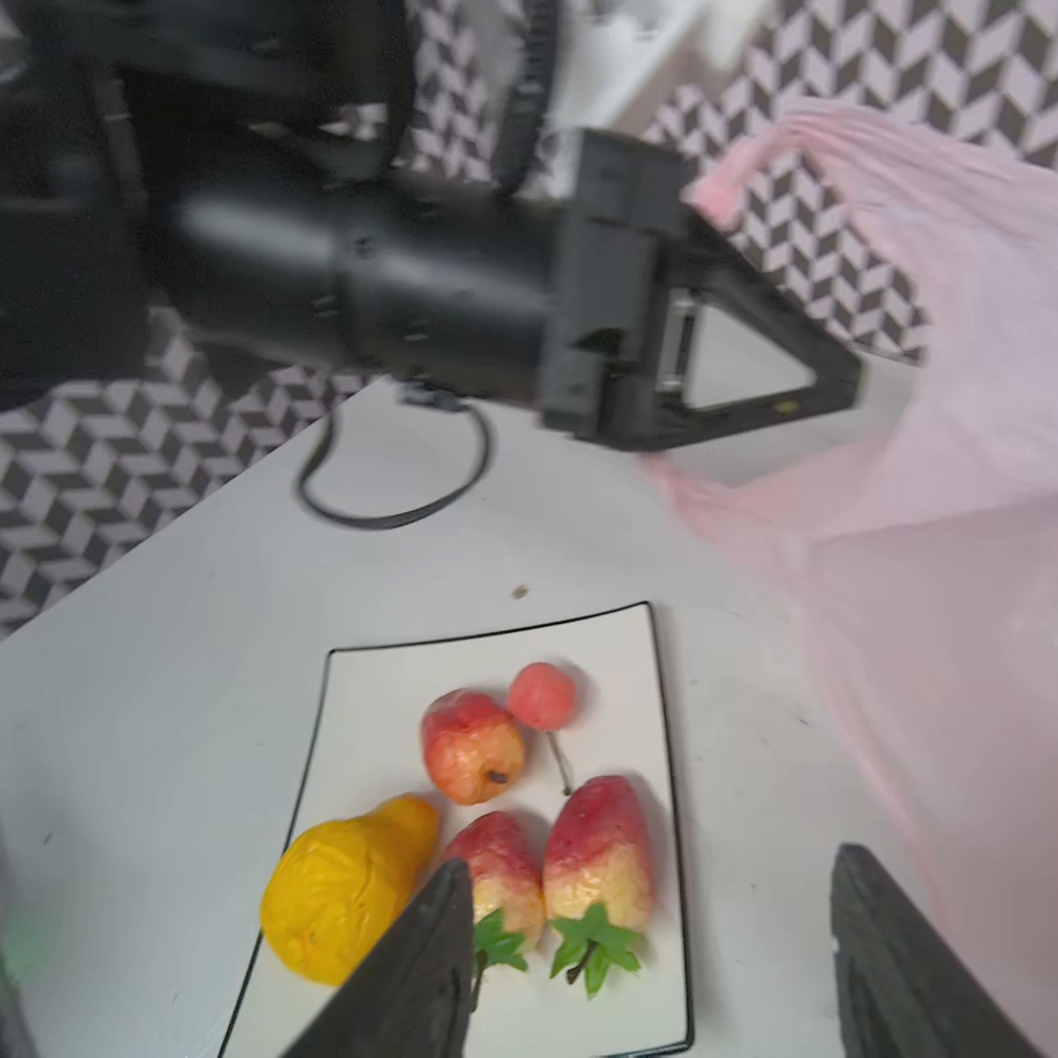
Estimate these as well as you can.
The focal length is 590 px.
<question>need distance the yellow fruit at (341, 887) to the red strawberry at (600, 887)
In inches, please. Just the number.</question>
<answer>4.5</answer>
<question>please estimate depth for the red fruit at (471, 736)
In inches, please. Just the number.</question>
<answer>12.3</answer>
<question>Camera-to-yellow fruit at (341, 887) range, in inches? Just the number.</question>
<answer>10.1</answer>
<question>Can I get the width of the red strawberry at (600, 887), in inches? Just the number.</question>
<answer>1.9</answer>
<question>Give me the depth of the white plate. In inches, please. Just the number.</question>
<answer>10.1</answer>
